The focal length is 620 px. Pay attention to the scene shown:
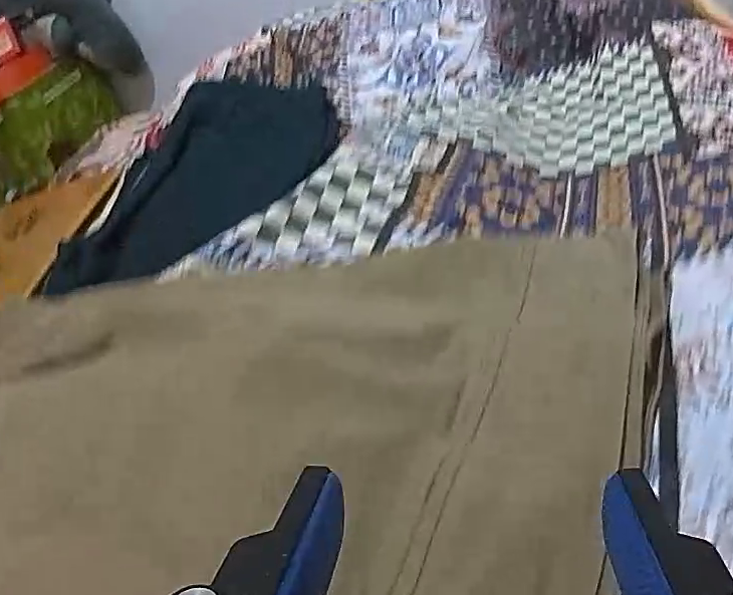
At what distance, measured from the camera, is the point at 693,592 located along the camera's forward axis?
0.227 ft

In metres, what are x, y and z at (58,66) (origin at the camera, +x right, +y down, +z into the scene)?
(-0.924, -0.673, 1.577)

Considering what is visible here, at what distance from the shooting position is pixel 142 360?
286 millimetres

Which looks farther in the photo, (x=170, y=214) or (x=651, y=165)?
(x=170, y=214)

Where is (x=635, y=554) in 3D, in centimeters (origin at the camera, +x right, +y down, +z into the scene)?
(4.2, 4.1, 8.6)

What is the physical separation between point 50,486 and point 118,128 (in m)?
1.158

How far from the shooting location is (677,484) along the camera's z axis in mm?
220

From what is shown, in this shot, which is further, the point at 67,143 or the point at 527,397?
the point at 67,143

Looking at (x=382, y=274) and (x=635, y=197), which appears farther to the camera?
(x=635, y=197)

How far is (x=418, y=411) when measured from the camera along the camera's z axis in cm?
25.9

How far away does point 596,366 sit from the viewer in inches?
10.32

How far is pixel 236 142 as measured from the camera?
647 millimetres

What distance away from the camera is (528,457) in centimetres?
23.6

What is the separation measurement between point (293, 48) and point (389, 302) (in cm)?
63.0

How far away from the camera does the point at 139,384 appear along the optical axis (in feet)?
0.878

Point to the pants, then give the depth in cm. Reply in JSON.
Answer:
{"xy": [287, 432], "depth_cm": 23.6}

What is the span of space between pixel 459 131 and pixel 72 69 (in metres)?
1.568

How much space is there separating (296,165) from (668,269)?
15.04 inches
